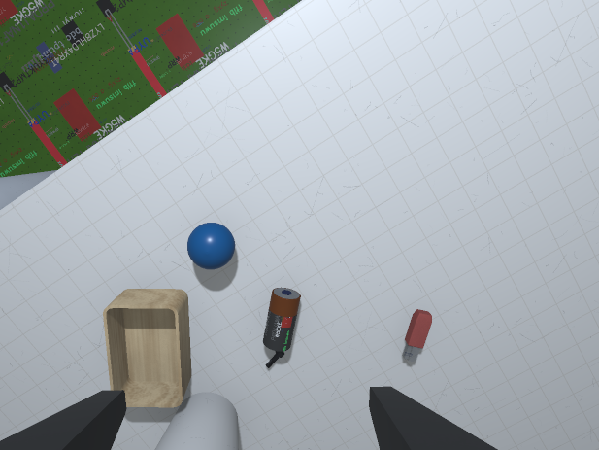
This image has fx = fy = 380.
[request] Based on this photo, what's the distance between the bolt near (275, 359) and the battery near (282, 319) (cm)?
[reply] 5.5cm
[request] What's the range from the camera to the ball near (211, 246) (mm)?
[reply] 294mm
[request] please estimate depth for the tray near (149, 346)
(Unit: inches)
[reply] 13.7in
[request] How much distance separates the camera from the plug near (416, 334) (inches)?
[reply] 13.8in
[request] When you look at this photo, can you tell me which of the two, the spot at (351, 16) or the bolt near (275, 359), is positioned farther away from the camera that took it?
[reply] the bolt near (275, 359)
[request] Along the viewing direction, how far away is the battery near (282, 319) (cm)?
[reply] 32.5cm
